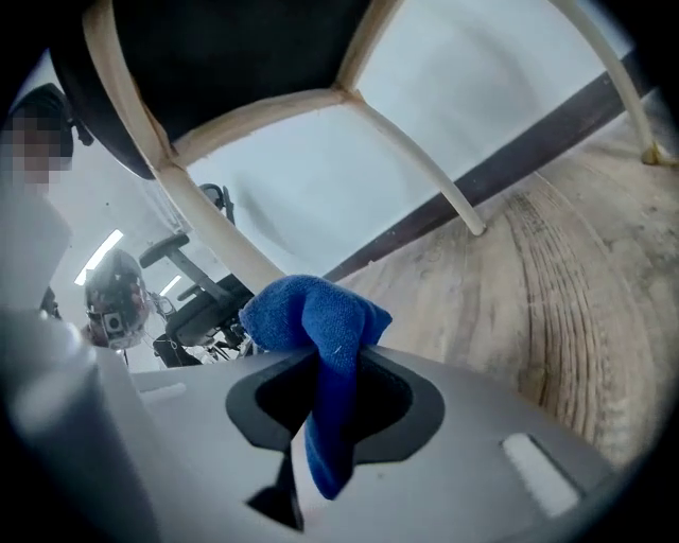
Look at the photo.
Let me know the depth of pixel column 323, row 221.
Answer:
704 mm
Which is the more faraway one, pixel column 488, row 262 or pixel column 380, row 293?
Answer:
Pixel column 380, row 293
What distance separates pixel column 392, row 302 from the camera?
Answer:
358 mm
